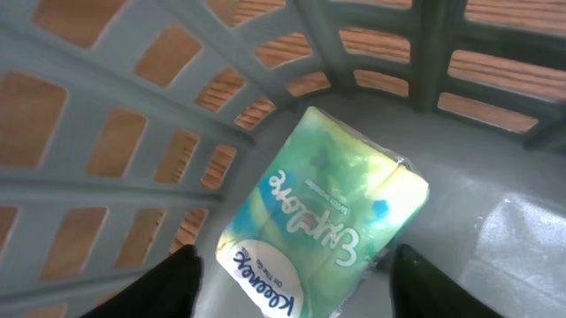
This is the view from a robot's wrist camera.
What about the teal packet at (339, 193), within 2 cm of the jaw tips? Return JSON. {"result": false}
